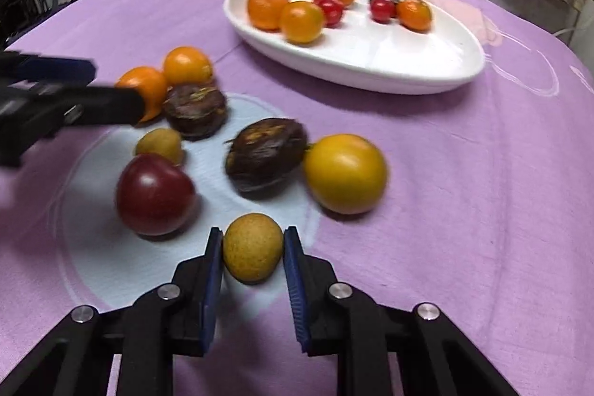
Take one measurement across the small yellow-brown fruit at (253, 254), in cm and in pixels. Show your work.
Physical size: about 3.0 cm
Opposite edges: (253, 212), (253, 285)
Apparent size = 285 - 212 = 73 px
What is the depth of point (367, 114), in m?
0.185
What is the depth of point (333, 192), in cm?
12.4
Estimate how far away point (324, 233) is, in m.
0.134
